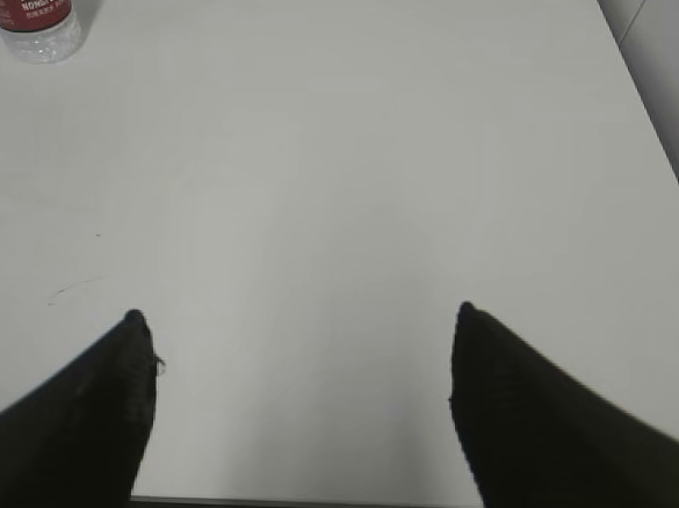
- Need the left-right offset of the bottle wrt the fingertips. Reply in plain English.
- It's 200 millimetres to the left.
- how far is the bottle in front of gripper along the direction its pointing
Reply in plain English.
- Roughly 373 millimetres.
